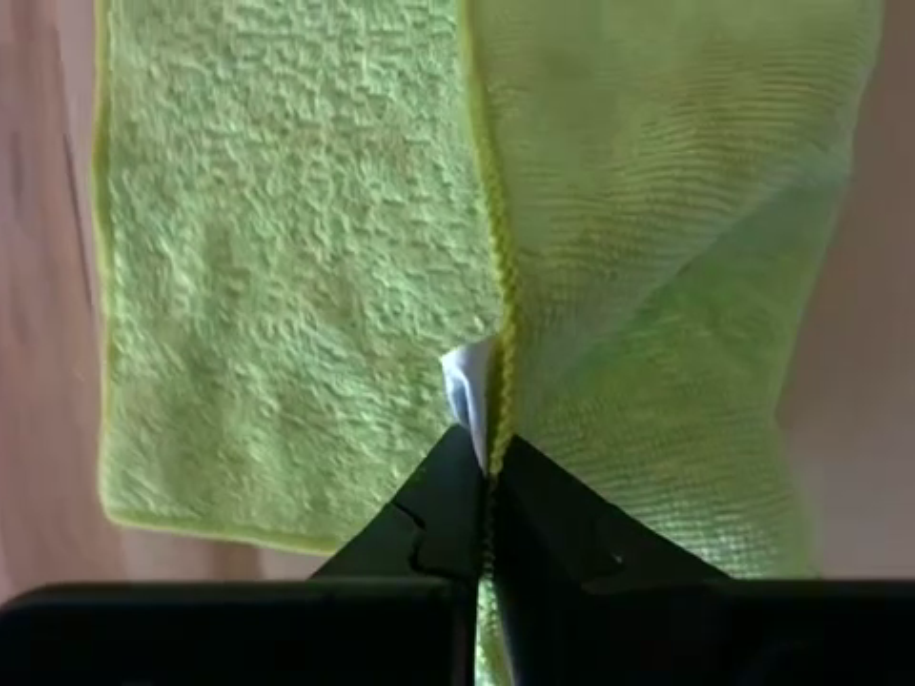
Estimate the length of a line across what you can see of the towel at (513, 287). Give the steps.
Real size ≈ 17.4 cm
Edges: (105, 287), (809, 287)
Size in the image = 809 − 105 = 704 px
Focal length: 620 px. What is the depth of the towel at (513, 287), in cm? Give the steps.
Distance = focal length × real size / size in the image = 620 × 17.4 / 704 = 15.3 cm
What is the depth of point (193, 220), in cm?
16.1
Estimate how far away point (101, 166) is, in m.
0.164
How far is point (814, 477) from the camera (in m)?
0.146
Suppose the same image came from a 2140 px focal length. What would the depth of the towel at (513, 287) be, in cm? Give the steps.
Distance = focal length × real size / size in the image = 2140 × 17.4 / 704 = 52.9 cm
